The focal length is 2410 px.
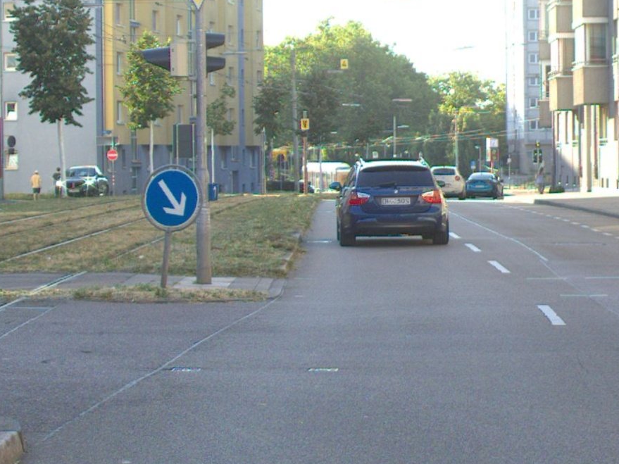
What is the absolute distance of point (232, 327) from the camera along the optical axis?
20.6 meters

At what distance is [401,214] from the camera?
38.5m

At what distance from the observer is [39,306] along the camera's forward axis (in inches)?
902

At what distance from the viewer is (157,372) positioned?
53.6 feet

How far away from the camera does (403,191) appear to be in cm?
3857

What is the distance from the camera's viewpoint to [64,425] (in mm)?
13101

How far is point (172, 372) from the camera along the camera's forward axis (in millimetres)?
16394

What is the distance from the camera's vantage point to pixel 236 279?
1116 inches

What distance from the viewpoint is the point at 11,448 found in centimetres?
1128
